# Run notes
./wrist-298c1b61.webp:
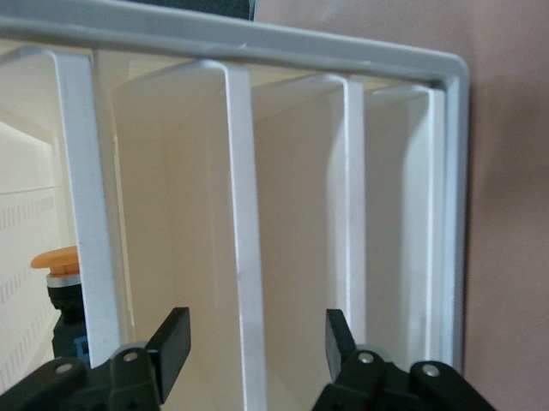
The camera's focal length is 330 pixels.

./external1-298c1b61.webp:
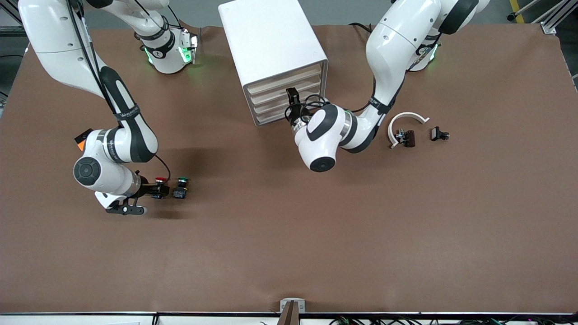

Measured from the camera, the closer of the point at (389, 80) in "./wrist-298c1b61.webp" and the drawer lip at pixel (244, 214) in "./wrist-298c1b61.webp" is the drawer lip at pixel (244, 214) in "./wrist-298c1b61.webp".
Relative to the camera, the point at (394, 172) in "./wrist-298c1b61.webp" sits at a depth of 244 mm.
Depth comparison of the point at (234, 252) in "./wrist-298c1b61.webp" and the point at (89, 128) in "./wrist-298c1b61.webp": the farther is the point at (234, 252) in "./wrist-298c1b61.webp".
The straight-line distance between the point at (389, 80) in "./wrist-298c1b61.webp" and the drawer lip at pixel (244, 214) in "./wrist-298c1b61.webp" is 120 mm.
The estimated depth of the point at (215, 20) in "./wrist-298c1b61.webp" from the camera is 141 mm.
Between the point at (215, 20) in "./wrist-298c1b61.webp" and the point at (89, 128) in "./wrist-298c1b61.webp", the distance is 69 mm.
